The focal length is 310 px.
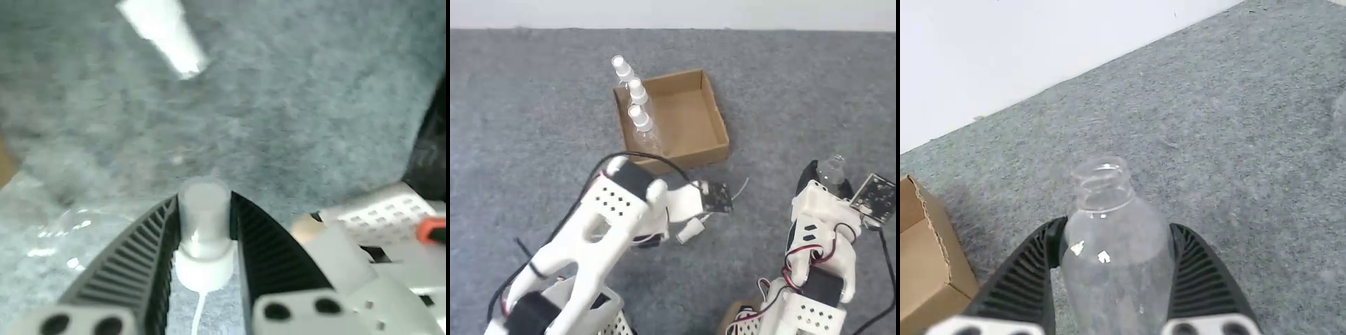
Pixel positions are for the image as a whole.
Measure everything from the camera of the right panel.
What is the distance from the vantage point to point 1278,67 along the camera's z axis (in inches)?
14.75

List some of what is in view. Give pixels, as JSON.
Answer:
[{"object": "clear bottle", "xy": [1101, 185]}]

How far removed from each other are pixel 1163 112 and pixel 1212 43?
0.15 meters

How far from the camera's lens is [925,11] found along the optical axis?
1.166ft

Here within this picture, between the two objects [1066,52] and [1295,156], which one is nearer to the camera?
[1295,156]

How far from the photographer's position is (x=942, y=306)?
9.19 inches

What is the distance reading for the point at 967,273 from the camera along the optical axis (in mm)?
267

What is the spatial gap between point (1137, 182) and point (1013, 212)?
12.9cm

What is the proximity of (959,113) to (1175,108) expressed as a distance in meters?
0.30

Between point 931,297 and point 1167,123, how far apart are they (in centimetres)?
26.6

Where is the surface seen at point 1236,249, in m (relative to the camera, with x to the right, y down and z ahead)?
(0.082, 0.063, 0.242)

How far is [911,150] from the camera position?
1.434ft

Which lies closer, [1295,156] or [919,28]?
[1295,156]

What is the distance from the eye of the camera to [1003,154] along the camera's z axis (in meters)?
0.38

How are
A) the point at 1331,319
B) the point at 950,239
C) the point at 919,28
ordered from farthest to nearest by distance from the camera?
the point at 919,28, the point at 950,239, the point at 1331,319

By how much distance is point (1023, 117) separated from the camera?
428 mm

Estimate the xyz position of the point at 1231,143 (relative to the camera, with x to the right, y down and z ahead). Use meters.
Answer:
(0.101, -0.025, 0.314)

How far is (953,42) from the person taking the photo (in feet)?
1.27
